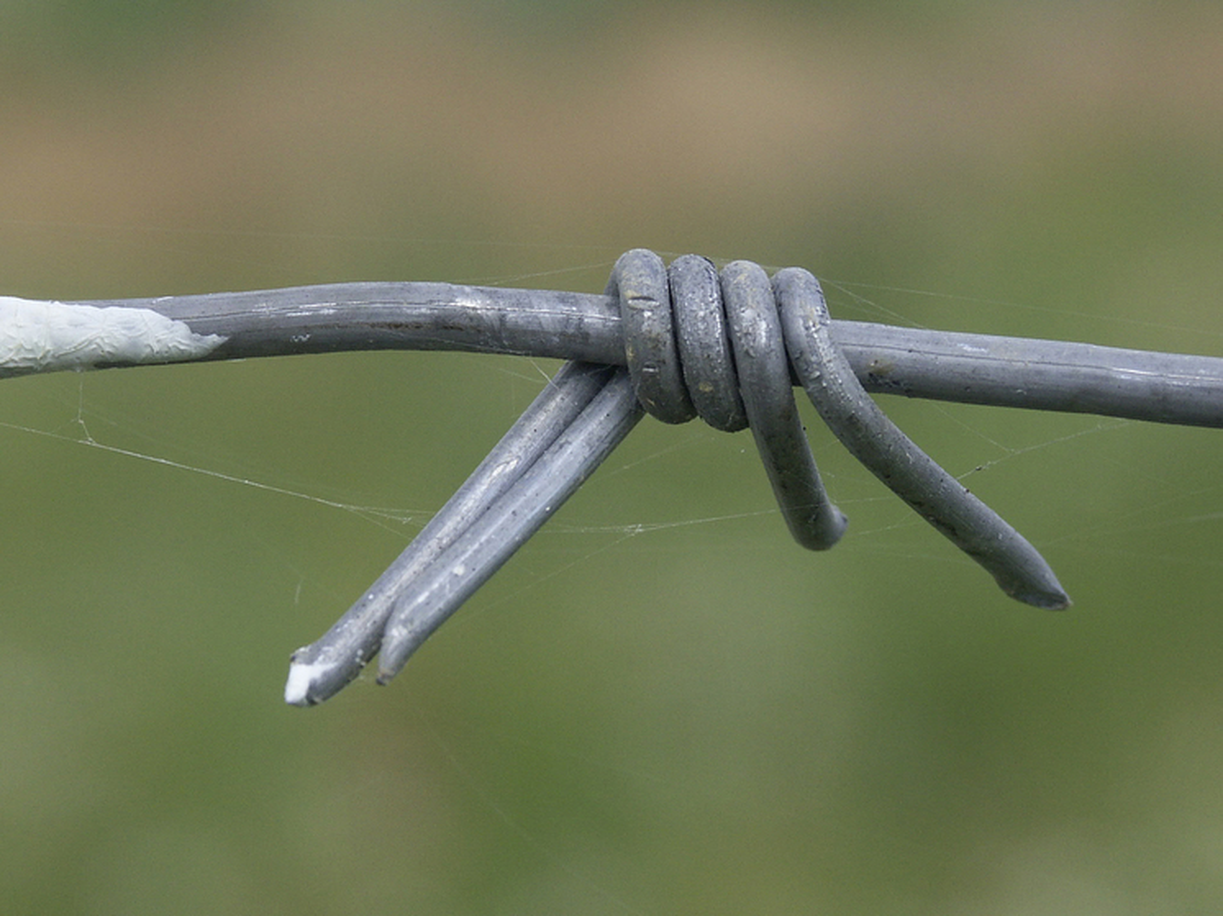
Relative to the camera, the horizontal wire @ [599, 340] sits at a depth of 5.5 cm.
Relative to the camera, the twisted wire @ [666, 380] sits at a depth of 5.4 cm.
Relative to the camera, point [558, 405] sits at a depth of 5.6 cm.
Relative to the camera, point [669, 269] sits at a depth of 5.5 cm.
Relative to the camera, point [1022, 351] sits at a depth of 5.3 cm.
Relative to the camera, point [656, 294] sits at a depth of 5.4 cm.
